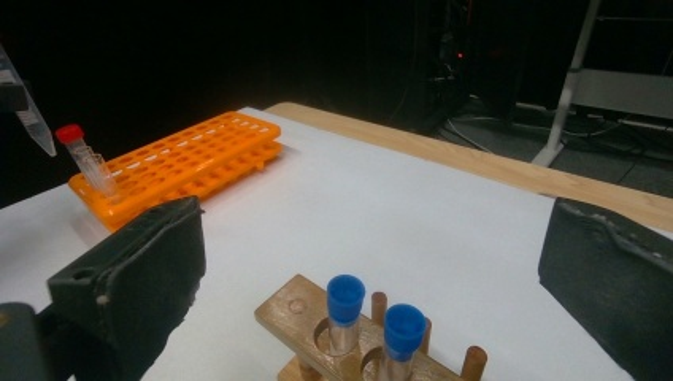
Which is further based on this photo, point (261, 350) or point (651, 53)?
point (651, 53)

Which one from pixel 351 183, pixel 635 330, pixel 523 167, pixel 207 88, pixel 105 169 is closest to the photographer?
pixel 635 330

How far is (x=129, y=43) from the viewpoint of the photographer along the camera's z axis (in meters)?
0.969

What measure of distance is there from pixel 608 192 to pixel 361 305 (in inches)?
16.08

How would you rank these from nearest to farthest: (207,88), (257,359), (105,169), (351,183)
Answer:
(257,359)
(105,169)
(351,183)
(207,88)

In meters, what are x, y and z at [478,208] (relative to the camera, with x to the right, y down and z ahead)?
(0.154, 0.020, 0.372)

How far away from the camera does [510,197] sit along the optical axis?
38.2cm

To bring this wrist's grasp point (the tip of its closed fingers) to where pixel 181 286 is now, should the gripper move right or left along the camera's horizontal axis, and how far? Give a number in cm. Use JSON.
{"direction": "left", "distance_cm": 4.3}

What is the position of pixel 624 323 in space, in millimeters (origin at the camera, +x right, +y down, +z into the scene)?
(56, 26, 66)

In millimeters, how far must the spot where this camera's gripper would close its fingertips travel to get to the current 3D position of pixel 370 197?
296

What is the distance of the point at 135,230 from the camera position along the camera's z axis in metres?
0.070

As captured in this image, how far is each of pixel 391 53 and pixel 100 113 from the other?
114.7cm

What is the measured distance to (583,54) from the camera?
4.399 feet

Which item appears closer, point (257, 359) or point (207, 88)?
point (257, 359)

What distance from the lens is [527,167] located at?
463 millimetres

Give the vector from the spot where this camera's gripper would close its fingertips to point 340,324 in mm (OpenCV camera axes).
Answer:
(-7, 51, 36)

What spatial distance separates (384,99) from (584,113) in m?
1.131

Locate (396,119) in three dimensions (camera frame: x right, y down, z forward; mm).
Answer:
(296, -346, 1701)

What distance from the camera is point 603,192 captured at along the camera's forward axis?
1.329 feet

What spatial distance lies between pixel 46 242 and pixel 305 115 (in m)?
0.451

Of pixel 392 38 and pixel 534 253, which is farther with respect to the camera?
pixel 392 38

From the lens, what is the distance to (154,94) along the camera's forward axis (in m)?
1.073

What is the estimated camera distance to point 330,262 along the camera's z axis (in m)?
0.327

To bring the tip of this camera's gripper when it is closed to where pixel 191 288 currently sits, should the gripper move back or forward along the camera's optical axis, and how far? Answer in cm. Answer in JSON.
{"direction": "back", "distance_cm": 3.1}

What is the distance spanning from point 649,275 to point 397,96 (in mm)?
1653

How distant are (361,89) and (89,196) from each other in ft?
4.801

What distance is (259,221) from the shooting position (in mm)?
387
